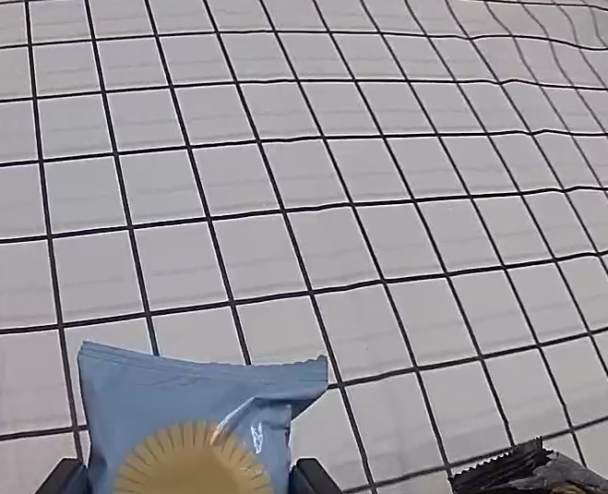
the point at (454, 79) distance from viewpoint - 0.461 m
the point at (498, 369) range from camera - 0.332 m
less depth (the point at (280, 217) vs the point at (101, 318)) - the point at (101, 318)
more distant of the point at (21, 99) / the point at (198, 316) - the point at (21, 99)
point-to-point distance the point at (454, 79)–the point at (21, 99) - 0.280 m
